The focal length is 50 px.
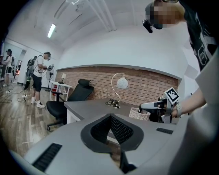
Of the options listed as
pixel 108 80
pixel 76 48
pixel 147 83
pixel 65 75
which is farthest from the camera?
pixel 76 48

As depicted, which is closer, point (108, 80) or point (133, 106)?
point (133, 106)

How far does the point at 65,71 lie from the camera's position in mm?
1951

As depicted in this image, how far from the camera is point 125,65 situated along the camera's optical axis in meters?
0.913

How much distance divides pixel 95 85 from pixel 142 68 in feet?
3.481

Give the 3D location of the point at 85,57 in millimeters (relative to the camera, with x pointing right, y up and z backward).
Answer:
(-699, 892, -1324)

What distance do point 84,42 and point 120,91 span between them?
2317mm

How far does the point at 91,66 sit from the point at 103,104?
1.207m

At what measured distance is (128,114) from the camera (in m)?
0.397

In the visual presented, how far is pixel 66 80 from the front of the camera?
176.8 centimetres

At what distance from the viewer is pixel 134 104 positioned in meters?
0.863

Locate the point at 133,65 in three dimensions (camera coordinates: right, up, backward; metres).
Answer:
(0.425, 0.392, -0.834)

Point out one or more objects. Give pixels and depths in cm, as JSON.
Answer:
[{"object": "holder", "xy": [139, 114], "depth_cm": 16.2}]

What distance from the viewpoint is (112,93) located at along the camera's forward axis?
1038 millimetres

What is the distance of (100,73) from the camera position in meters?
1.209

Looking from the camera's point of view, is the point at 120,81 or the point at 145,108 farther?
the point at 120,81

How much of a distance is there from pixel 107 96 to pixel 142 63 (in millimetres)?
918

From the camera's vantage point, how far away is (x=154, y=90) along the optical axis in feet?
2.530
